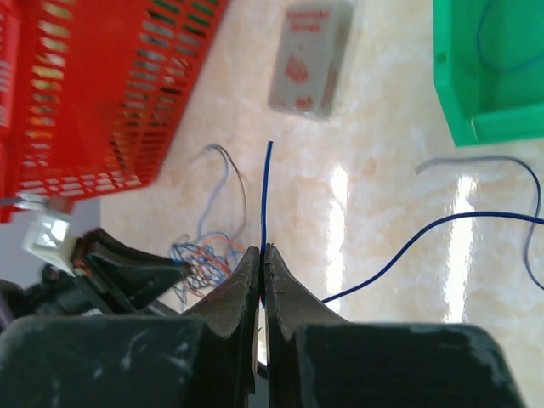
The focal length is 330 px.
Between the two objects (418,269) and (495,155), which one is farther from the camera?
(418,269)

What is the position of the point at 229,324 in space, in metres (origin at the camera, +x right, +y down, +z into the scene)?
(-0.009, 0.024, 0.068)

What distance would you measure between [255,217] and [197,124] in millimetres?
182

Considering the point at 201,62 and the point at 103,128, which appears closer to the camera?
the point at 103,128

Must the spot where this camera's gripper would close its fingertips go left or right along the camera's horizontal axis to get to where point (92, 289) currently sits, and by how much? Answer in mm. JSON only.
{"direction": "left", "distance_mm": 180}

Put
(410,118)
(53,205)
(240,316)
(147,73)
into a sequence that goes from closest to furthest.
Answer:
(240,316)
(410,118)
(53,205)
(147,73)

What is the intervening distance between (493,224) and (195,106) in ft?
1.39

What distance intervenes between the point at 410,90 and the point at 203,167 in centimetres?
31.7

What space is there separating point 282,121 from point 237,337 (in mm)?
383

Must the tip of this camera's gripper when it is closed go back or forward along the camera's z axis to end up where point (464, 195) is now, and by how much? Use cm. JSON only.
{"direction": "forward", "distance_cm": 13.1}

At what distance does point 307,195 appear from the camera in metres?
0.39

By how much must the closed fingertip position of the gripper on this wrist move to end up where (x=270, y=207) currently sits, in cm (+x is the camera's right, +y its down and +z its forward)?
(0.2, -1.9, 28.0)

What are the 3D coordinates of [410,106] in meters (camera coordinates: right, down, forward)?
(0.127, -0.092, 0.304)

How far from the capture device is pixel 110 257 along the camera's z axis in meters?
0.34

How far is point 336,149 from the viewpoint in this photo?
35.8 centimetres

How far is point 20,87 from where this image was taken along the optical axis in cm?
33.7

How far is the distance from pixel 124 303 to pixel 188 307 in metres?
0.21

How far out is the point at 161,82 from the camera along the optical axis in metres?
0.46

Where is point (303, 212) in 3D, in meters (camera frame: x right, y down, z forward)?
(0.038, 0.006, 0.393)

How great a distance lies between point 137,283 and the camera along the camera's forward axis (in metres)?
0.37

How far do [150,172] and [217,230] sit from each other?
16.9 cm

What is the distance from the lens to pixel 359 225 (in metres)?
0.35

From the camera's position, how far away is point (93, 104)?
0.41 meters

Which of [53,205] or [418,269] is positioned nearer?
[418,269]

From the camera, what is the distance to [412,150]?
0.31 metres

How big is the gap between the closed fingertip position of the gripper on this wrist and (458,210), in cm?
21.3

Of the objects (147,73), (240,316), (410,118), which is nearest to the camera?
(240,316)
